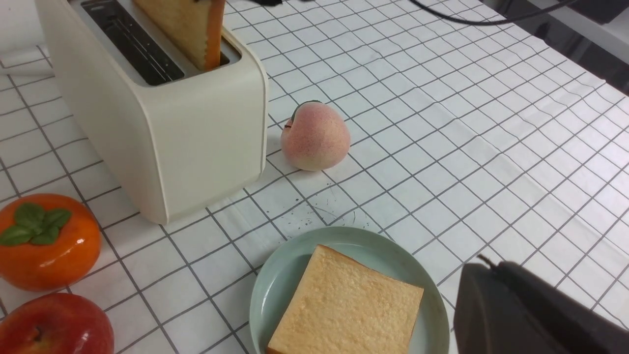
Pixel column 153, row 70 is 156 mm above the work surface.
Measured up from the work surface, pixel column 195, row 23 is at 193 mm.
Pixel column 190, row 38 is 178 mm above the work surface.
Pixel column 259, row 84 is 161 mm above the work surface.
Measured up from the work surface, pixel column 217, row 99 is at 161 mm.
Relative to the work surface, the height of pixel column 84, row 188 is 0 mm.
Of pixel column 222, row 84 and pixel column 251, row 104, pixel column 222, row 84 is higher.
